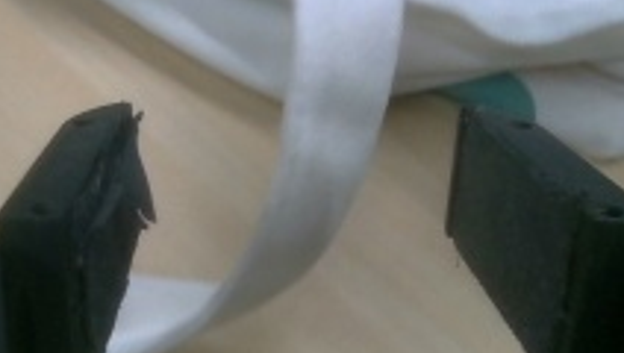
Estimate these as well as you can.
point x=619, y=104 further than 10 cm from cam
=> Yes.
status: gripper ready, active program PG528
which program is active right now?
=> the active program is PG528.
how far away is the strap at x=334, y=92 from the camera in this shot
Give it in cm. Roughly is fine.
=> 12 cm.
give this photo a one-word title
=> strap
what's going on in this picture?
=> a pale fabric band curves down between two dark gripper fingers, with more white cloth and a bit of teal behind it on a light wood-look surface.
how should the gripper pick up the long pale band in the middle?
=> pinch it gently from both sides
